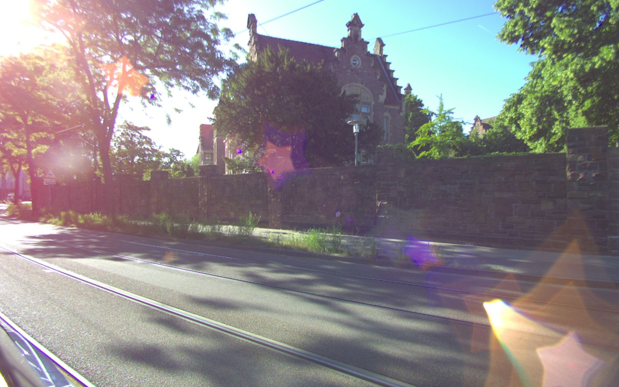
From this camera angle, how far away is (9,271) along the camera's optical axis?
22.5 feet

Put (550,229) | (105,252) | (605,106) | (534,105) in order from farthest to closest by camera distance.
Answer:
(605,106) → (534,105) → (105,252) → (550,229)

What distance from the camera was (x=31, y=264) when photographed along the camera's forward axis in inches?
299

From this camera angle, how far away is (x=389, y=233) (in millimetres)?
10450

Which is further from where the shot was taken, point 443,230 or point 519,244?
point 443,230

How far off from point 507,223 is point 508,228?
0.14 m

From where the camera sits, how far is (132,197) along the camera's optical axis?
21018 millimetres

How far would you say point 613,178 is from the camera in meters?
7.39

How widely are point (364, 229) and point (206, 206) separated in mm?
8499

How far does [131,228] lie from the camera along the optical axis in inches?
544

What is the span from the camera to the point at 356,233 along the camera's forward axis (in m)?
11.1

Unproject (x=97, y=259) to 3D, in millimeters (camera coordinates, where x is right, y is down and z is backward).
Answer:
(-5266, 1600, -8329)

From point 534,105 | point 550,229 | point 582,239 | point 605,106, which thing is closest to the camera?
point 582,239

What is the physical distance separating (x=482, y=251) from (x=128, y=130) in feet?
149

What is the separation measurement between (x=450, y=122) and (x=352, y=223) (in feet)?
123

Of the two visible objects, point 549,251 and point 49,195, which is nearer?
point 549,251

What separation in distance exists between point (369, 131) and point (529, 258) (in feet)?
43.4

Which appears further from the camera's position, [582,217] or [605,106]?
[605,106]

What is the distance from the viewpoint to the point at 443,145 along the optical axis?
43618 millimetres

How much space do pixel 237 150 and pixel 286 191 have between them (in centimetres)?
1037

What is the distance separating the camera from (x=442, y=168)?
31.3ft

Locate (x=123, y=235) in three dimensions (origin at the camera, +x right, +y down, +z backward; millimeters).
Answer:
(-7572, 1663, -13623)

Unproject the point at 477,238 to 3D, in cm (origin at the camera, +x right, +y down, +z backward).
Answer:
(440, 115, -892)
